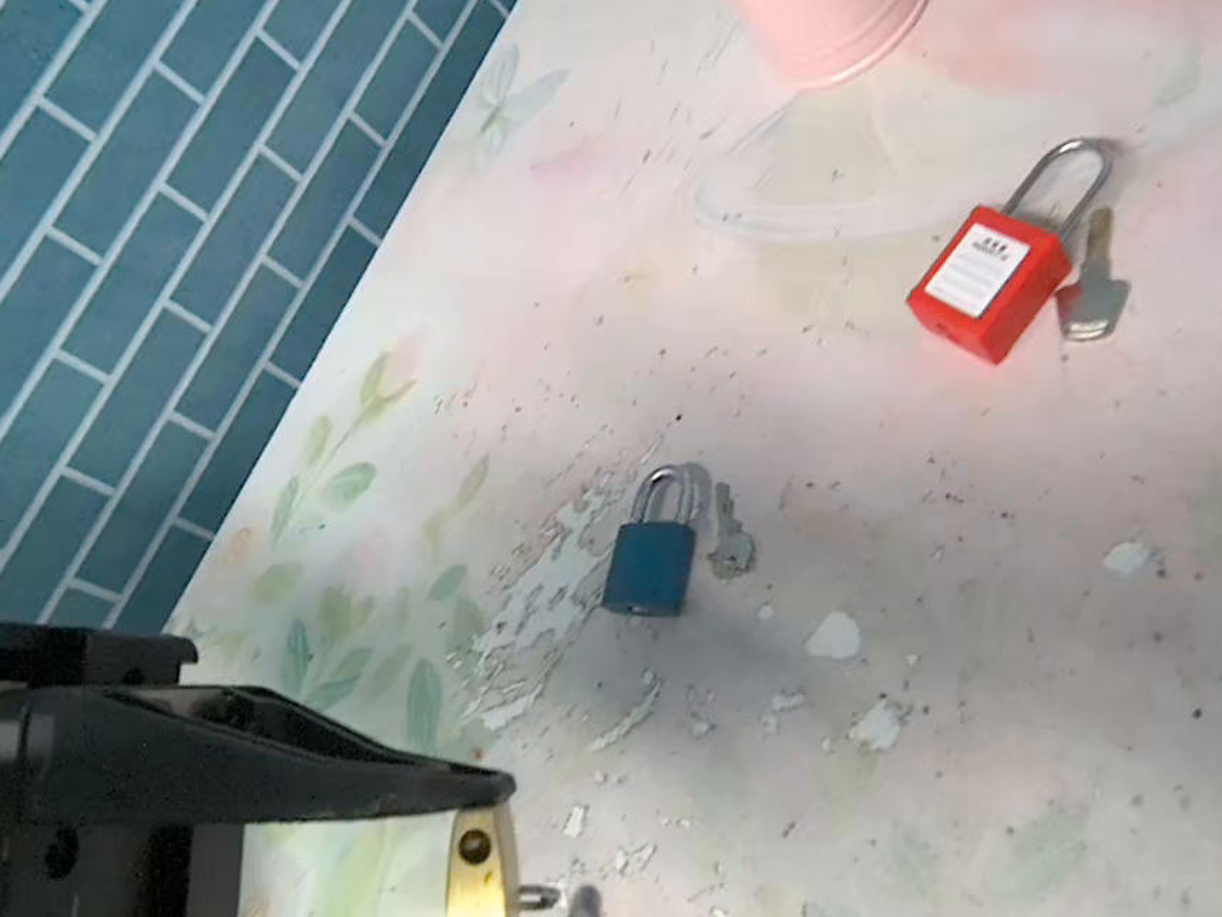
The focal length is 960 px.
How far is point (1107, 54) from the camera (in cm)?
39.1
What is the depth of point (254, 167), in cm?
70.4
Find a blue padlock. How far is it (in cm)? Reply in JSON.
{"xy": [654, 544], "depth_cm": 40.2}
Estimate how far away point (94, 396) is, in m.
0.659
